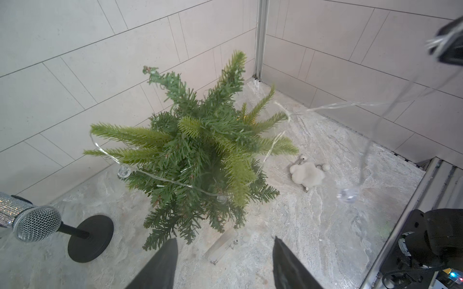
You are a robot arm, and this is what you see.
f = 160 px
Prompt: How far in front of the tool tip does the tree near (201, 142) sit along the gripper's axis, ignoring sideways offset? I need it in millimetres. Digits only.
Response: 147

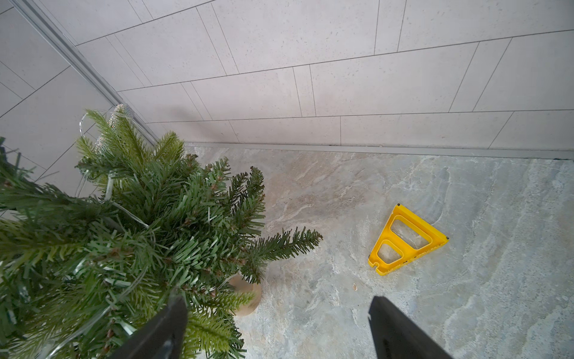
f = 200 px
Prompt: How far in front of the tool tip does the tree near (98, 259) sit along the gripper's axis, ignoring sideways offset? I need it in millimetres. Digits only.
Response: 40

